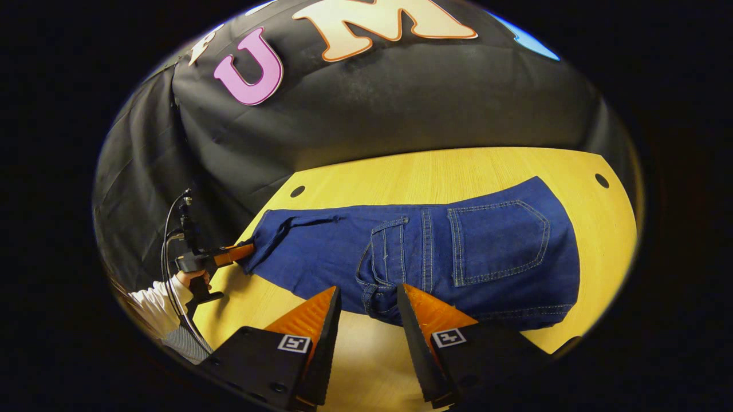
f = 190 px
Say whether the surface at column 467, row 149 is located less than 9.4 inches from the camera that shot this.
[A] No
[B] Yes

[A] No

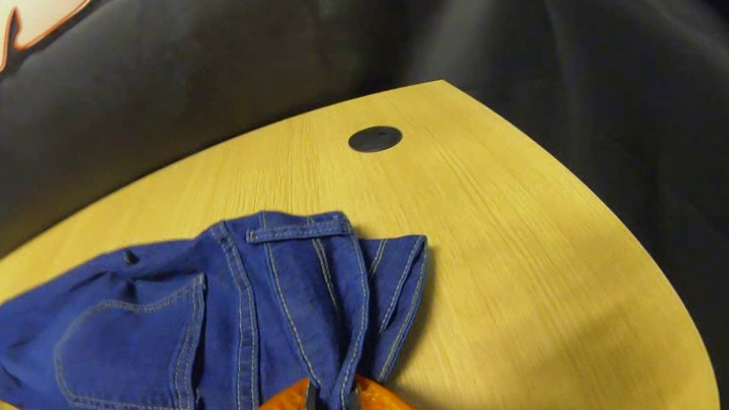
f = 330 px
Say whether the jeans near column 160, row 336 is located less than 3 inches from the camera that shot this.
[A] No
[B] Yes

[A] No

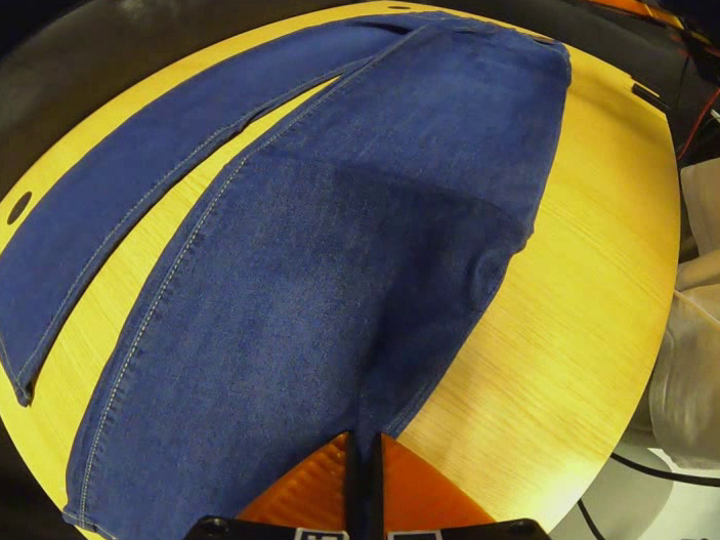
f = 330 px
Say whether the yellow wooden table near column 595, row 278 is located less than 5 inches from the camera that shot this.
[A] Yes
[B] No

[B] No

